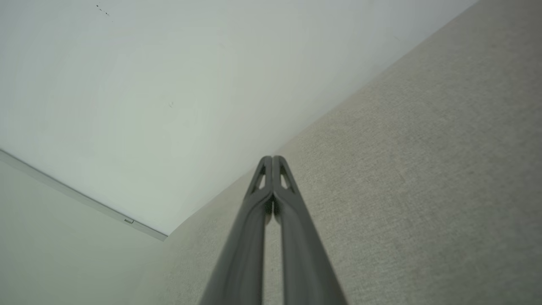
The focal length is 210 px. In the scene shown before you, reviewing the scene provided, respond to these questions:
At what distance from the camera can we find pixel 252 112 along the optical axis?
61.8 centimetres

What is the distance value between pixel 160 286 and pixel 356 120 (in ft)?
1.742

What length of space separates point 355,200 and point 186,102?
550 millimetres

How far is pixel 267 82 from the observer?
0.565m

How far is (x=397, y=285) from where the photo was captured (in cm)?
15.1

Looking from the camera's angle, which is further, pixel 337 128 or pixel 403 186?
pixel 337 128

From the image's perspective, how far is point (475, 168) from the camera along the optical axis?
0.520 feet

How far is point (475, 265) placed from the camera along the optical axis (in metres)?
0.126

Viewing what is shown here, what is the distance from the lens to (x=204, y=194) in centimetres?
82.3

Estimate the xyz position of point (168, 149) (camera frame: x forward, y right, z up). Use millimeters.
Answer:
(710, -347, 5)

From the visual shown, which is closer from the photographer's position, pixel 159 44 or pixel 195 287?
pixel 195 287

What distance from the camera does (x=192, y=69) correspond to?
0.557 meters

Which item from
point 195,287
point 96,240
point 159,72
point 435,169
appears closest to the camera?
point 435,169

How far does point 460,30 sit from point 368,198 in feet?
0.919

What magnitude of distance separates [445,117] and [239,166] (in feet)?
1.986

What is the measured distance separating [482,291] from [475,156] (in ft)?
0.332

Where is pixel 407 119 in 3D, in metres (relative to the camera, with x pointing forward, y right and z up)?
(0.241, 0.163, 0.037)

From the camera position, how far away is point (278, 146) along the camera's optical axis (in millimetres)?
677

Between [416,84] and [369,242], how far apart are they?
21.6 cm

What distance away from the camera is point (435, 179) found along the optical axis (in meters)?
0.176

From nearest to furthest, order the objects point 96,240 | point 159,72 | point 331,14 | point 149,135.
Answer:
1. point 331,14
2. point 159,72
3. point 149,135
4. point 96,240

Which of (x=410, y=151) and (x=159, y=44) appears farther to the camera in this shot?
(x=159, y=44)

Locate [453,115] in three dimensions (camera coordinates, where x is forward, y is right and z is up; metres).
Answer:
(0.201, 0.184, 0.035)
